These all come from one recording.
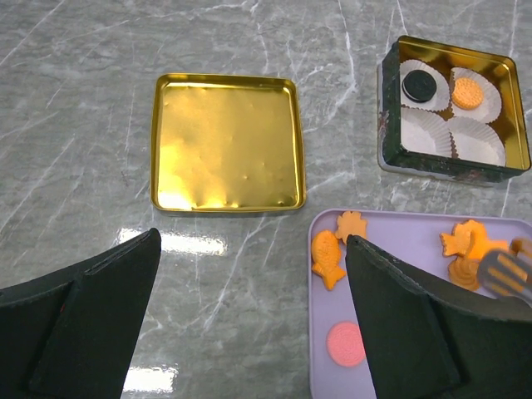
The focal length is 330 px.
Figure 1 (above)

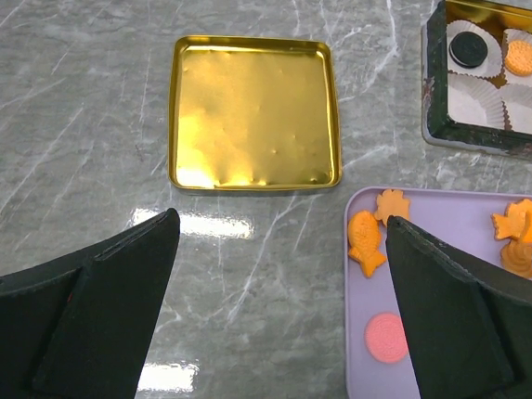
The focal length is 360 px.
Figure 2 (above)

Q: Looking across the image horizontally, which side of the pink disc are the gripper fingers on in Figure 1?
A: left
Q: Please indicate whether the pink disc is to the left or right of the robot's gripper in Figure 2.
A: right
